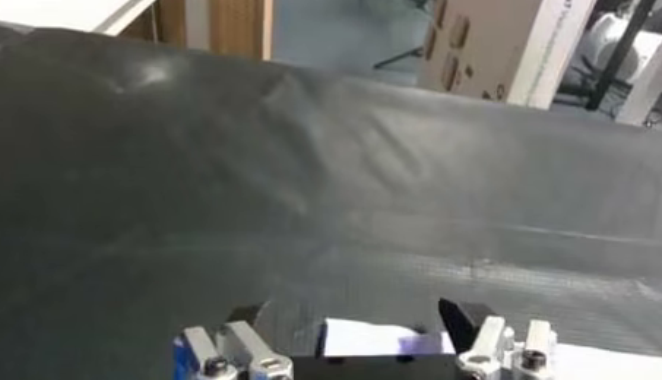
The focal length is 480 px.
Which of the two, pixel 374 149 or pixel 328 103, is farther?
pixel 328 103

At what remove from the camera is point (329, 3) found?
298.2cm

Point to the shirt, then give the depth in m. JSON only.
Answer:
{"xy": [370, 341], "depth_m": 0.213}

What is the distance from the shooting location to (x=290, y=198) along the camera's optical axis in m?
0.291

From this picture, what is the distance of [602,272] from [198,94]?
300 millimetres

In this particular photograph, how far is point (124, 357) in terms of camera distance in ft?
0.659

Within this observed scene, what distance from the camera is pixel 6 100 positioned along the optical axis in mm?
328

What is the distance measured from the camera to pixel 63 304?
216mm

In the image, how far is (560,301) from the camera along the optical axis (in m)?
0.255

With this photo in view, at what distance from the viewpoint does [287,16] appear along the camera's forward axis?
2726 mm

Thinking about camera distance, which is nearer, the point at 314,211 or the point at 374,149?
the point at 314,211

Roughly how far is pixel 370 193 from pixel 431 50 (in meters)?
1.480

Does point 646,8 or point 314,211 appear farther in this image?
point 646,8

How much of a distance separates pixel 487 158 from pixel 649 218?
0.116 m

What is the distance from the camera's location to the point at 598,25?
2686mm

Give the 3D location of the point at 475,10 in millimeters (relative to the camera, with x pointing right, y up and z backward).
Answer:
(390, 481, -1288)

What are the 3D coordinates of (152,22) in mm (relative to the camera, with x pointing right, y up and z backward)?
(-375, 351, -1020)

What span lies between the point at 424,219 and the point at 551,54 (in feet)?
2.934
